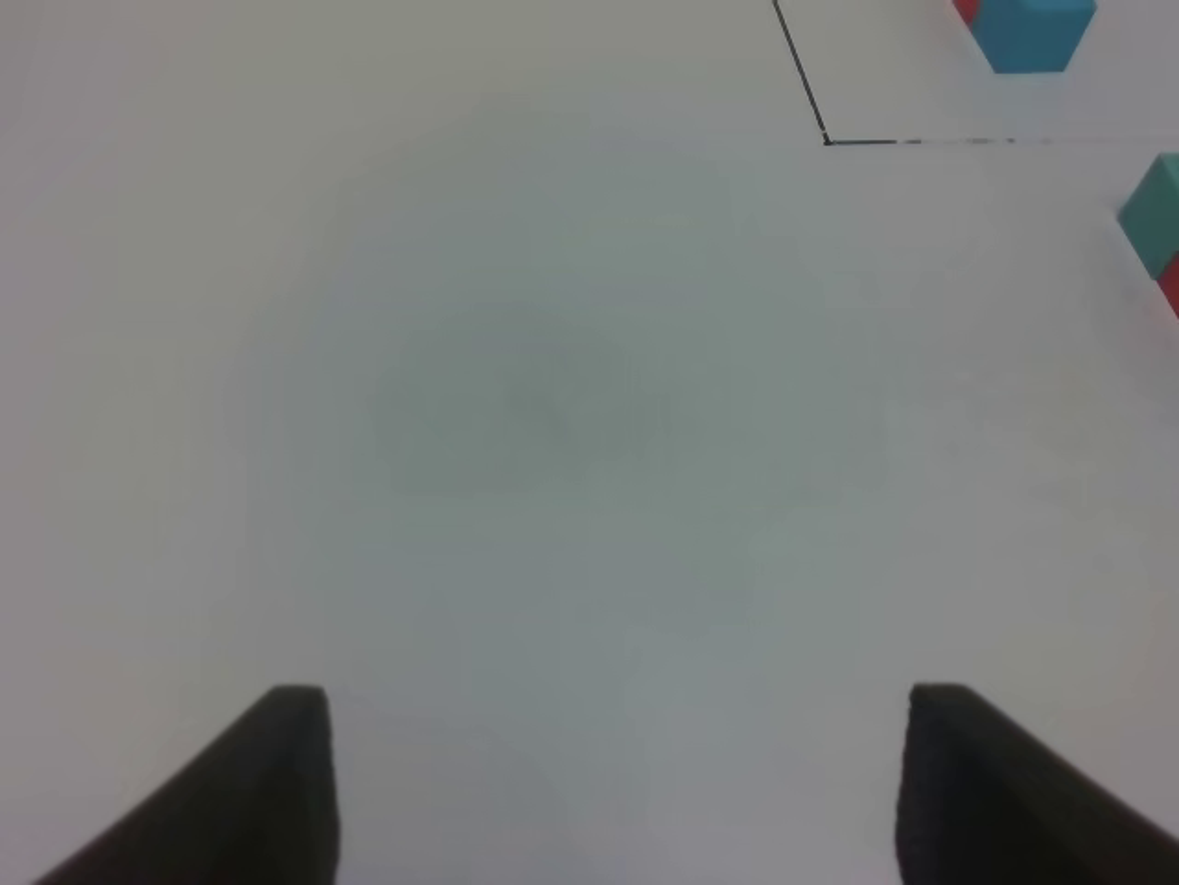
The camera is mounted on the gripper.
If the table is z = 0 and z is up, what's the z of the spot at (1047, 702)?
0.0 inches

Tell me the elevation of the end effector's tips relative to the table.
9.0 inches

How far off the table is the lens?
13.6 inches

